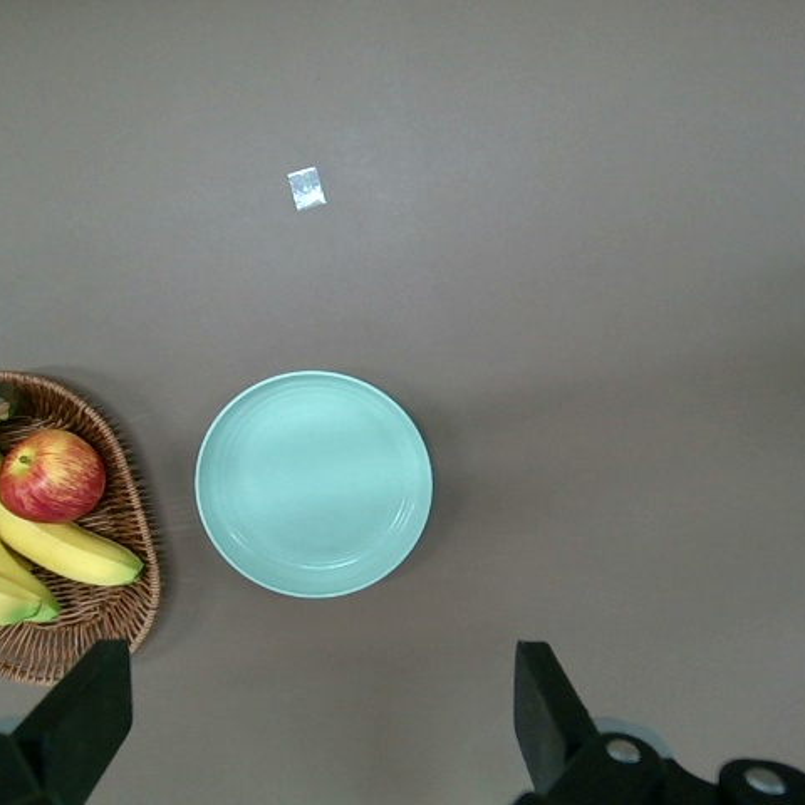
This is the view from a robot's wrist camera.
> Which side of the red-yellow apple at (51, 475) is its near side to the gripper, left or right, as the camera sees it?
Right
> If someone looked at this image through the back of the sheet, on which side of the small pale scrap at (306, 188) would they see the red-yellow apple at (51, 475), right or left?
Right
